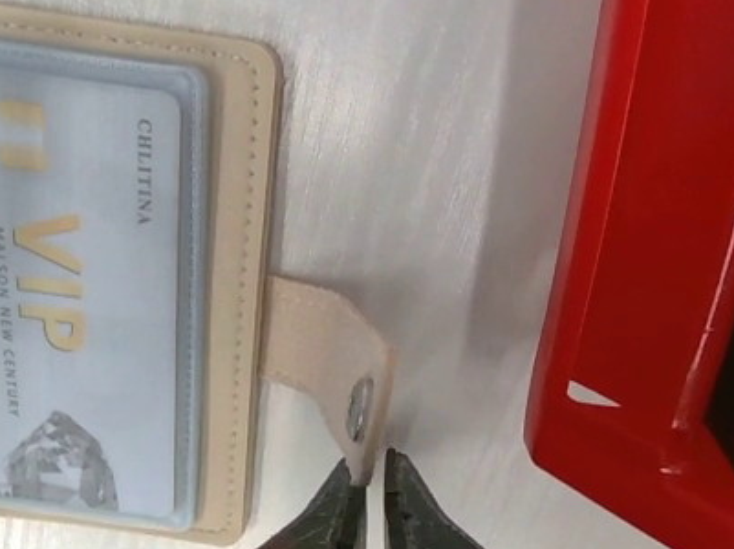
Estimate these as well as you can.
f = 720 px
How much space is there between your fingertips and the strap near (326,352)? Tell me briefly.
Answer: roughly 2.7 centimeters
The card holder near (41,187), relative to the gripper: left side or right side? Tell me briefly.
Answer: My answer: left.
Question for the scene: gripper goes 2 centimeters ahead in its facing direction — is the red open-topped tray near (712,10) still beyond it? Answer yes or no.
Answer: No.
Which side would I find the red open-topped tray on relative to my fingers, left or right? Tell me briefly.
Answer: From what I can see, right.
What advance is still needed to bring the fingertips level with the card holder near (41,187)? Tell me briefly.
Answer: Close to 2.8 centimeters.
